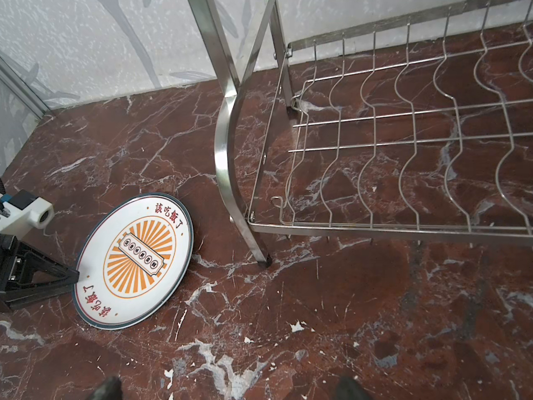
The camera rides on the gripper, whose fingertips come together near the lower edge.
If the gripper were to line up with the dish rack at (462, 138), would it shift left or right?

right

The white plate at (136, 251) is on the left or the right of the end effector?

left

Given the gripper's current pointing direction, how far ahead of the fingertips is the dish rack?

around 24.7 centimetres

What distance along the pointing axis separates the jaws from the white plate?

around 26.8 centimetres

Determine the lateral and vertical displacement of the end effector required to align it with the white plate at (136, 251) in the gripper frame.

11.6 centimetres left; 11.1 centimetres down

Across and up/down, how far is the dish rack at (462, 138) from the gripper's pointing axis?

25.9 centimetres right; 3.3 centimetres up

